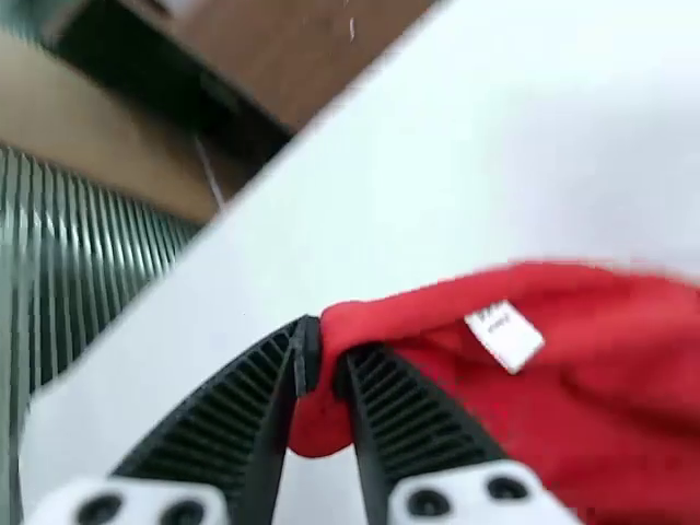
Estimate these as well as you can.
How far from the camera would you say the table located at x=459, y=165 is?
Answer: About 36.4 centimeters
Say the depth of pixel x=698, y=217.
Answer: About 26.2 centimeters
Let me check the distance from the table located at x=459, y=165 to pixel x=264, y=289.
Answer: About 19.5 centimeters
